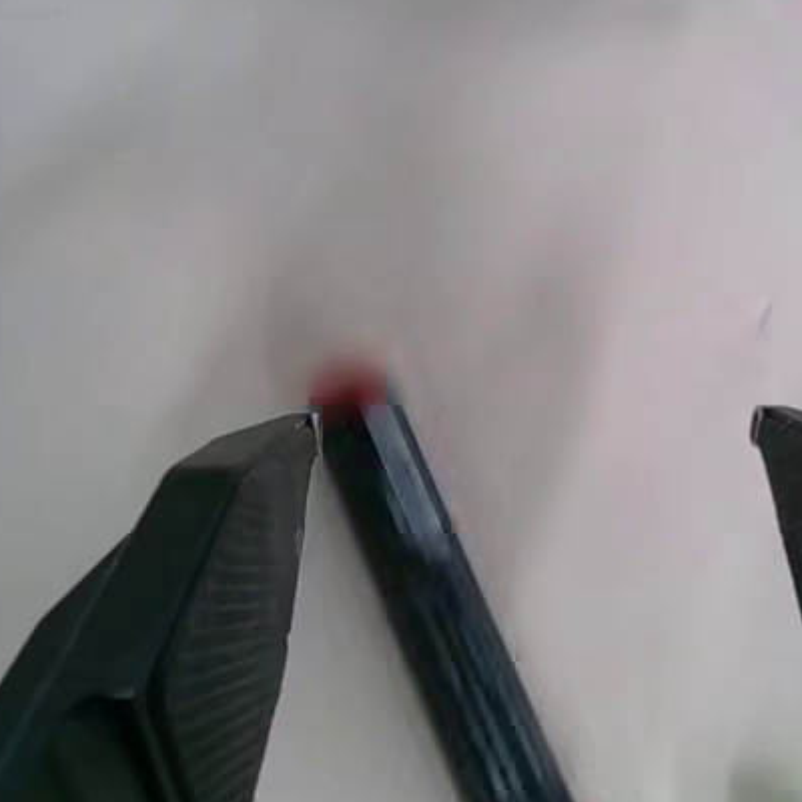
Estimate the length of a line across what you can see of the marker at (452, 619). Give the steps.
Physical span ≈ 1.9 cm
Endpoints: (399, 644), (485, 605)
Span in pixels = √((485 − 399)² + (644 − 605)²) = 94 px
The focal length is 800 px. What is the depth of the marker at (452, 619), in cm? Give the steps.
Depth = focal length × physical span ÷ span in pixels = 800 × 1.9 ÷ 94 = 16.2 cm
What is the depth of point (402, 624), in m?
0.158
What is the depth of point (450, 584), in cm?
16.2
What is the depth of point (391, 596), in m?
0.159
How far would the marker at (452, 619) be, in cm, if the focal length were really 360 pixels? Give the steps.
Depth = focal length × physical span ÷ span in pixels = 360 × 1.9 ÷ 94 = 7.3 cm
